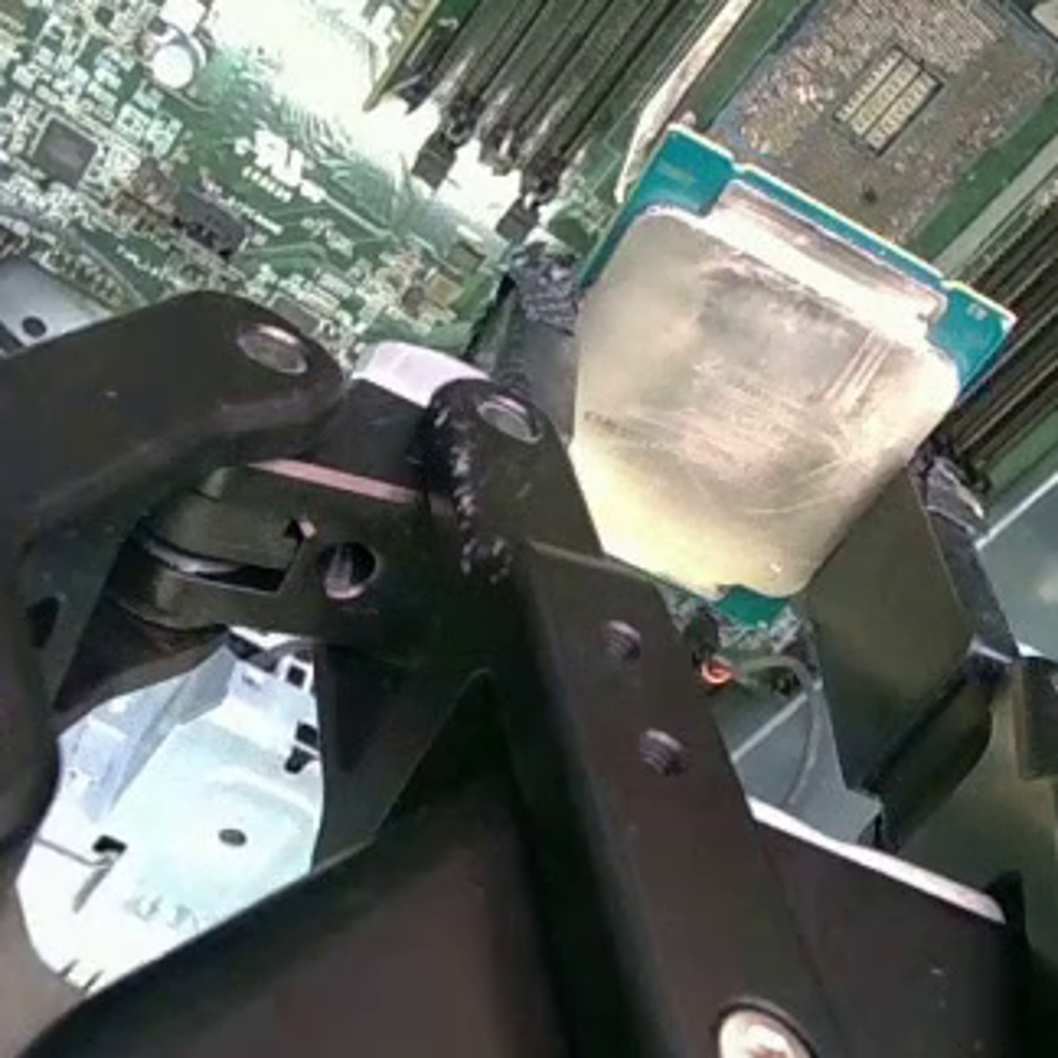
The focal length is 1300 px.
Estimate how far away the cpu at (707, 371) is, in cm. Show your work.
Real span ≈ 4.2 cm
Endpoints: (578, 297), (889, 476)
Span in the image = √((889 − 578)² + (476 − 297)²) = 359 px
Depth = focal length × real span / span in the image = 1300 × 4.2 / 359 = 15.2 cm
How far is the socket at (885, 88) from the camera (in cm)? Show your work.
Real span ≈ 5.1 cm
Endpoints: (799, 17), (985, 172)
Span in the image = √((985 − 799)² + (172 − 17)²) = 242 px
Depth = focal length × real span / span in the image = 1300 × 5.1 / 242 = 27.4 cm
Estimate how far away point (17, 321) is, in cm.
30.8
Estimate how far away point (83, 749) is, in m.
0.287
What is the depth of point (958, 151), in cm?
26.8
